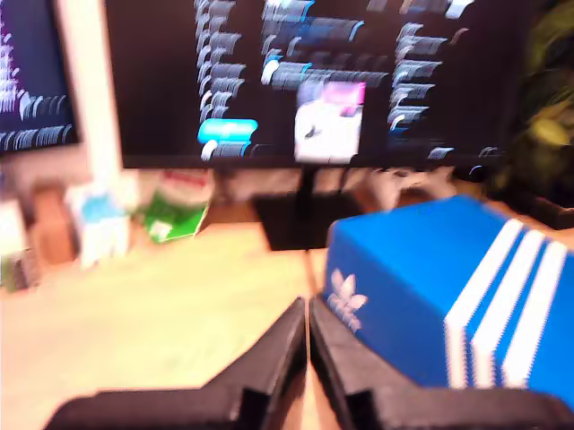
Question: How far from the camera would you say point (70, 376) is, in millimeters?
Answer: I'd estimate 350 mm.

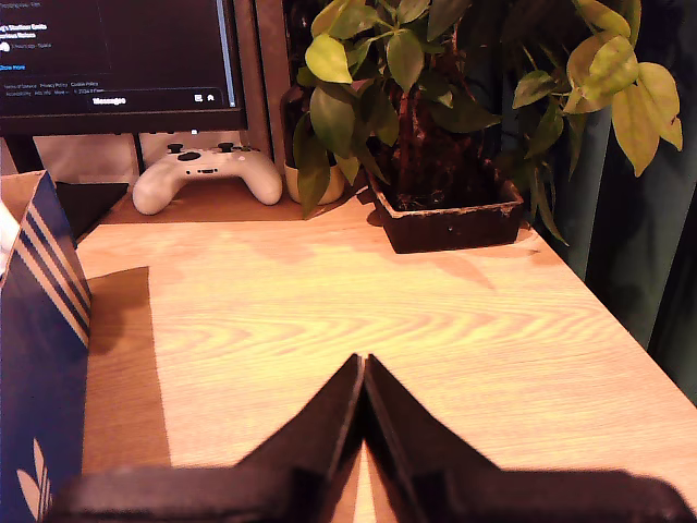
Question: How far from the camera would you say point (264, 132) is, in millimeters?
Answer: I'd estimate 544 mm.

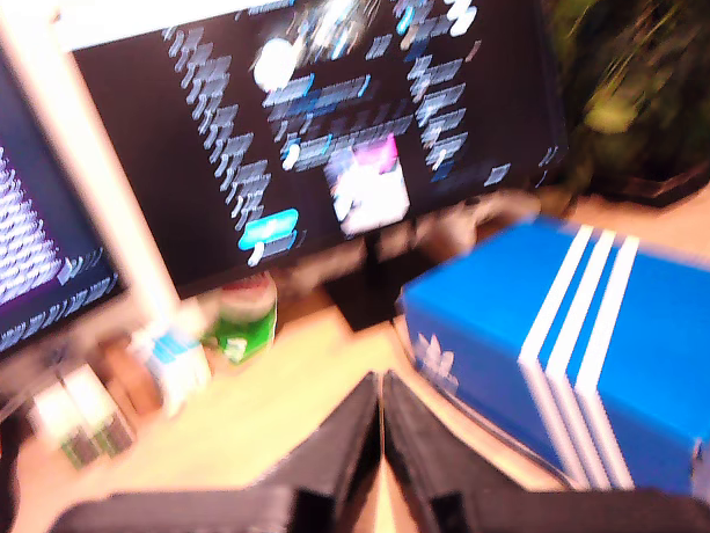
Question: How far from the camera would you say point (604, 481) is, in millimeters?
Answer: I'd estimate 403 mm.

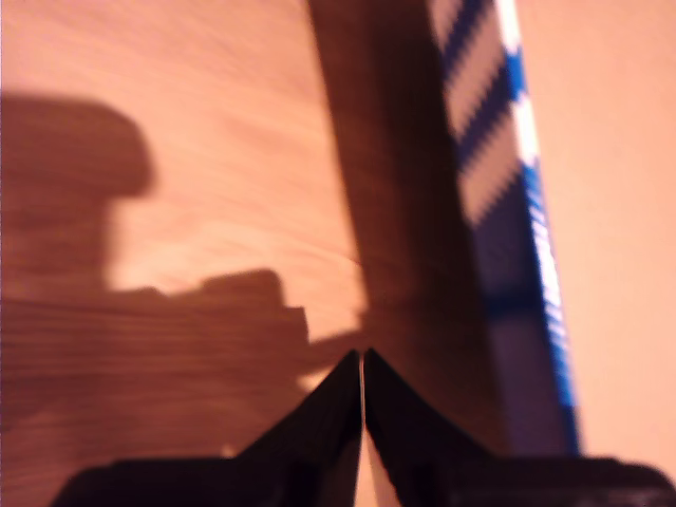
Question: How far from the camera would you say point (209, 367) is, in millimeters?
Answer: I'd estimate 156 mm.

